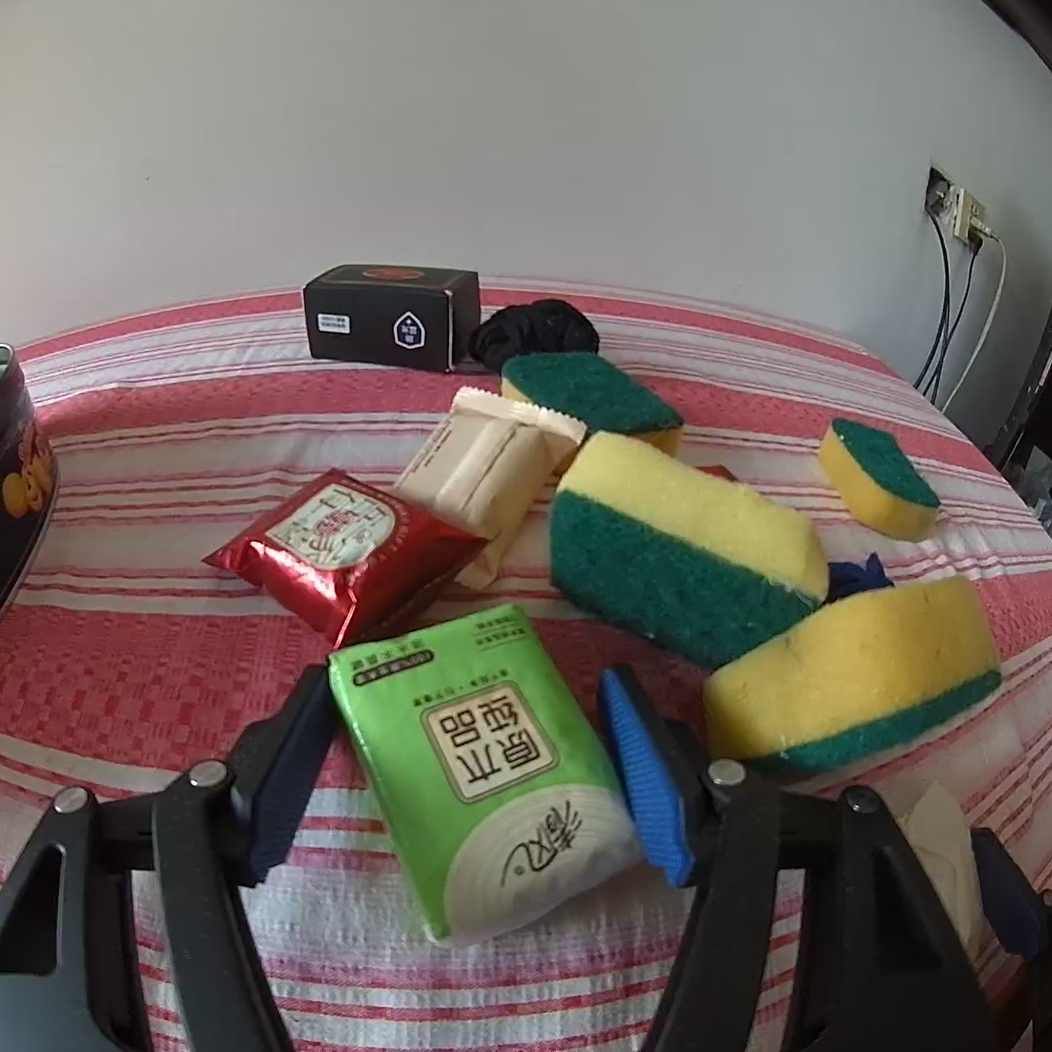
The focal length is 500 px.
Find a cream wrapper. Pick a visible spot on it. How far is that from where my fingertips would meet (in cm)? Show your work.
Where the fingertips would meet: at (464, 677), depth ≈ 13.1 cm
Cream wrapper: at (489, 470), depth ≈ 15.9 cm
Forward = object depth - fingertip depth = 15.9 - 13.1 = 2.8 cm
Right of the fingertips ≈ 0.8 cm
Down from the fingertips ≈ -5.9 cm
Distance = √(forward² + right² + down²) = √(2.8² + 0.8² + (-5.9)²) = 6.6 cm
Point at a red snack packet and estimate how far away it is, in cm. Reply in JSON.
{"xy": [349, 552], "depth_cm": 12.5}
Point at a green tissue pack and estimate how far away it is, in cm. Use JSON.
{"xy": [489, 774], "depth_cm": 8.7}
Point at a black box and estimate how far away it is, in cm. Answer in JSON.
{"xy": [391, 327], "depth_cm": 24.4}
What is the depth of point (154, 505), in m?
0.175
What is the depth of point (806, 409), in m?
0.271
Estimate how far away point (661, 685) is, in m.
0.130
